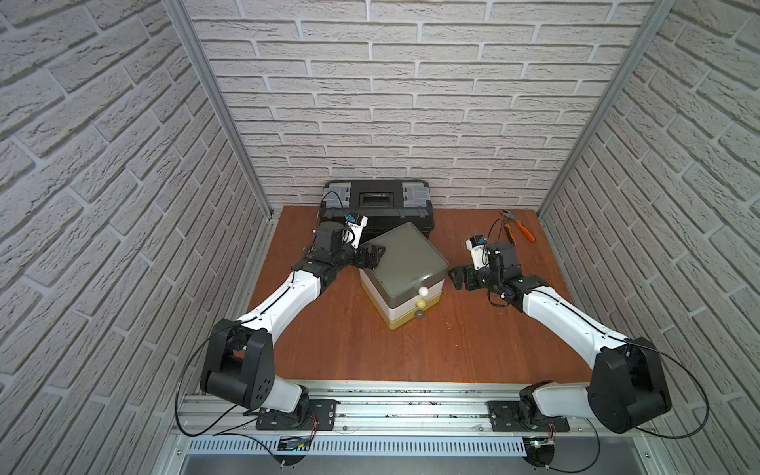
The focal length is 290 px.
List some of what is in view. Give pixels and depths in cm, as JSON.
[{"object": "orange handled pliers", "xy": [507, 223], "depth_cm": 119.7}]
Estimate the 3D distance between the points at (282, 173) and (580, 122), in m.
1.078
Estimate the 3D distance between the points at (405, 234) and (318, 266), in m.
0.333
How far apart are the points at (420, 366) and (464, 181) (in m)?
0.714
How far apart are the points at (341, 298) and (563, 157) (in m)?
0.952
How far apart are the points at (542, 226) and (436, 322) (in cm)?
69.3
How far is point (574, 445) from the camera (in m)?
0.721
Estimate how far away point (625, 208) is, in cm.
82.2
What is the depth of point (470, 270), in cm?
77.8
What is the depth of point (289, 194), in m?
1.207
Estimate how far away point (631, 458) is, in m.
0.725
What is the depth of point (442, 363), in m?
0.847
